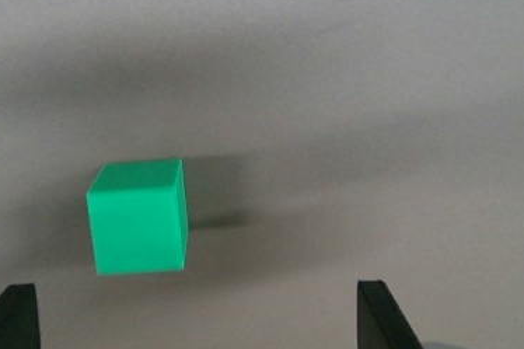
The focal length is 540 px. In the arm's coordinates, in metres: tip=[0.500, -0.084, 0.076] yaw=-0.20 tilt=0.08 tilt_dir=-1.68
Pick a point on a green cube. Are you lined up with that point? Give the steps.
Green cube: at (136, 198)
Going straight down, the gripper lands at: (207, 195)
Error right in the picture ≈ -0.026 m
Error up in the picture ≈ 0.012 m
Picture right, in the arm's axes = (cos(yaw), sin(yaw)) = (cos(-0.20), sin(-0.20)) = (0.980, -0.199)
Picture up, in the arm's axes = (-sin(yaw), cos(yaw)) = (0.199, 0.980)
Move = error right × picture right + error up × picture up = -0.026 × (0.980, -0.199) + 0.012 × (0.199, 0.980) = (-0.023, 0.017) m
Goal = tip + move = (0.500, -0.084) + (-0.023, 0.017) = (0.477, -0.067) m
Distance to move = √((-0.023)² + 0.017²) = 0.029 m
Lined up (within 0.02 m)? 0.029 ≥ 0.02, so no
